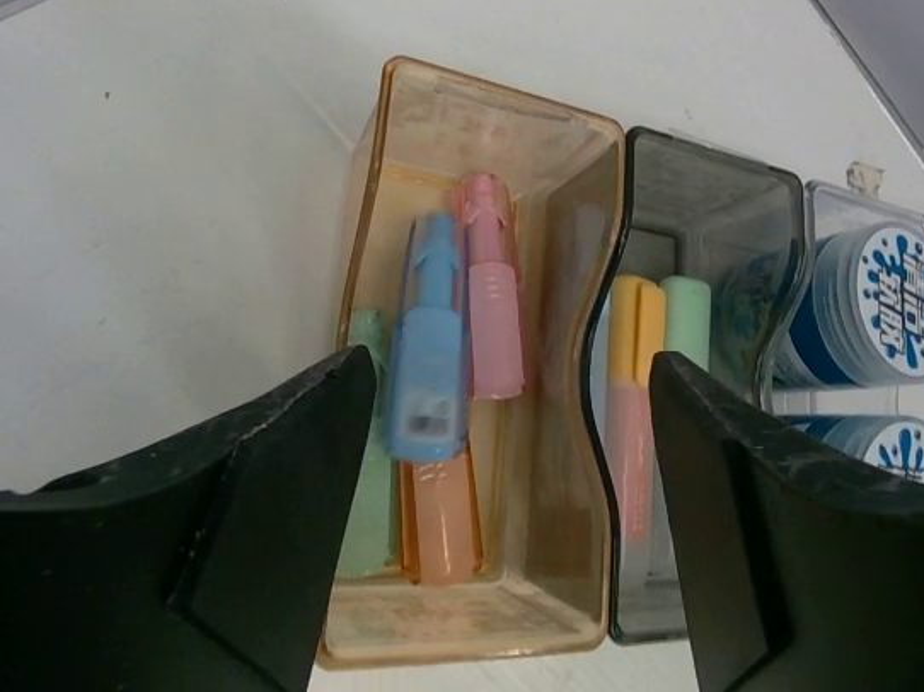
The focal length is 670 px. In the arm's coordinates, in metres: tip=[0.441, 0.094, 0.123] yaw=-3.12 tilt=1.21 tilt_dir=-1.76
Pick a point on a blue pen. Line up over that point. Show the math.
Blue pen: at (427, 415)
Going straight down, the gripper lands at: (417, 391)
Error right in the picture ≈ 0.003 m
Error up in the picture ≈ -0.007 m
Picture right, in the arm's axes = (cos(yaw), sin(yaw)) = (cos(-3.12), sin(-3.12)) = (-1.000, -0.022)
Picture up, in the arm's axes = (-sin(yaw), cos(yaw)) = (0.022, -1.000)
Move = error right × picture right + error up × picture up = 0.003 × (-1.000, -0.022) + (-0.007) × (0.022, -1.000) = (-0.003, 0.007) m
Target = tip + move = (0.441, 0.094) + (-0.003, 0.007) = (0.438, 0.101) m
Distance to move = √((-0.003)² + 0.007²) = 0.008 m
Lined up before moving (within 0.02 m)? 0.008 < 0.02, so yes
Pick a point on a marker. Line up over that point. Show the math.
Marker: at (483, 201)
Going straight down, the gripper lands at: (417, 391)
Error right in the picture ≈ 0.029 m
Error up in the picture ≈ 0.073 m
Picture right, in the arm's axes = (cos(yaw), sin(yaw)) = (cos(-3.12), sin(-3.12)) = (-1.000, -0.022)
Picture up, in the arm's axes = (-sin(yaw), cos(yaw)) = (0.022, -1.000)
Move = error right × picture right + error up × picture up = 0.029 × (-1.000, -0.022) + 0.073 × (0.022, -1.000) = (-0.027, -0.074) m
Target = tip + move = (0.441, 0.094) + (-0.027, -0.074) = (0.414, 0.020) m
Distance to move = √((-0.027)² + (-0.074)²) = 0.079 m
Lined up before moving (within 0.02 m)? 0.079 ≥ 0.02, so no
